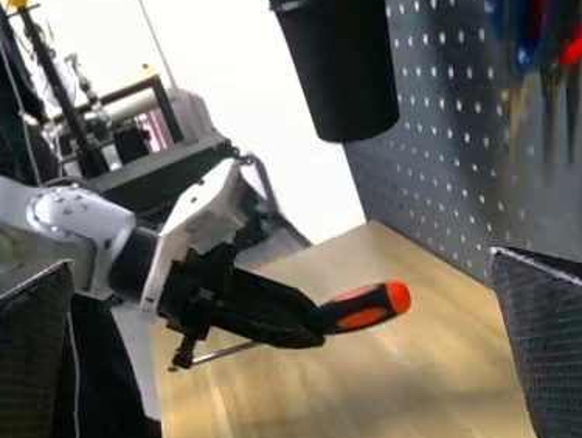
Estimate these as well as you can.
How far is pixel (10, 184) from where the picture was taken?
38.7 centimetres
How far is pixel (571, 103) from where the picture was taken?
32.9 centimetres
How far is pixel (47, 323) from where the picture was taken?
8.5 centimetres
